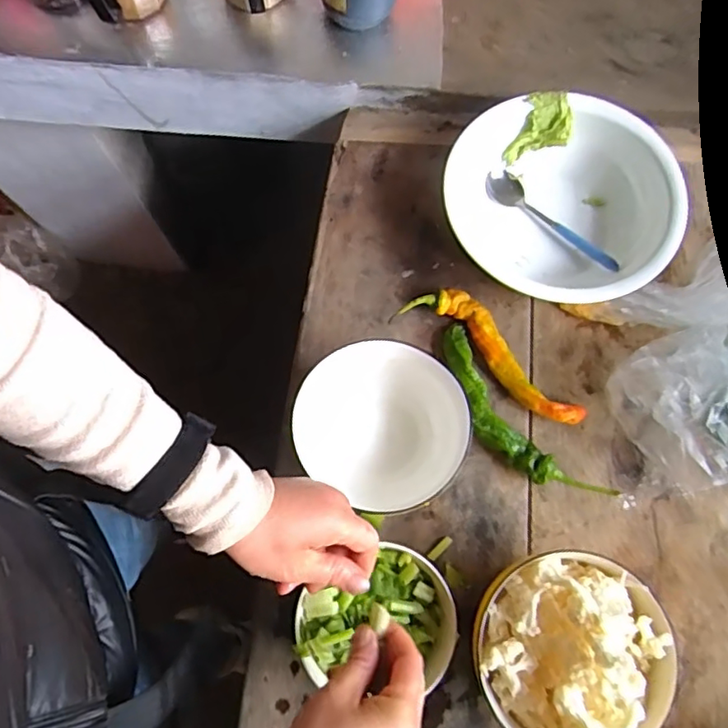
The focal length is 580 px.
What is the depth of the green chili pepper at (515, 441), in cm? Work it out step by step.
Endpoints: (448, 325), (607, 494)
Physical size ≈ 22.5 cm
Apparent size = √((607 − 448)² + (494 − 325)²) = 232 px
Depth = focal length × physical size ÷ apparent size = 580 × 22.5 ÷ 232 = 56.2 cm
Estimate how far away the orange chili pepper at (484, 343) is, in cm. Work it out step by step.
Endpoints: (416, 297), (586, 417)
Physical size ≈ 21.0 cm
Apparent size = √((586 − 416)² + (417 − 297)²) = 208 px
Depth = focal length × physical size ÷ apparent size = 580 × 21.0 ÷ 208 = 58.6 cm
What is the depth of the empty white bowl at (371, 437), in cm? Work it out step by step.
Endpoints: (291, 427), (471, 427)
Physical size ≈ 16.7 cm
Apparent size = 471 − 291 = 180 px
Depth = focal length × physical size ÷ apparent size = 580 × 16.7 ÷ 180 = 53.8 cm
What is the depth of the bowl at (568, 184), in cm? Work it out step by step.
Endpoints: (442, 198), (688, 198)
Physical size ≈ 25.6 cm
Apparent size = 688 − 442 = 246 px
Depth = focal length × physical size ÷ apparent size = 580 × 25.6 ÷ 246 = 60.4 cm
